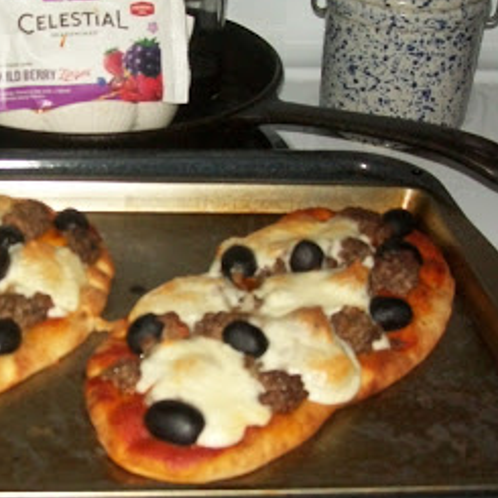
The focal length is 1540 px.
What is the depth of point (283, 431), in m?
0.75
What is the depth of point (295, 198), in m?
0.91
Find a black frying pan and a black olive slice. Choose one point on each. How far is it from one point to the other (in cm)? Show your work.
Black frying pan: at (202, 114), depth ≈ 96.9 cm
Black olive slice: at (173, 421), depth ≈ 73.2 cm
Difference across the image ≈ 17.0 cm
Depth difference = 96.9 - 73.2 = 23.7 cm
Total distance = sqrt(difference across the image^2 + depth difference^2) = sqrt(17.0^2 + 23.7^2) = 29.2 cm
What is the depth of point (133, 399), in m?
0.76
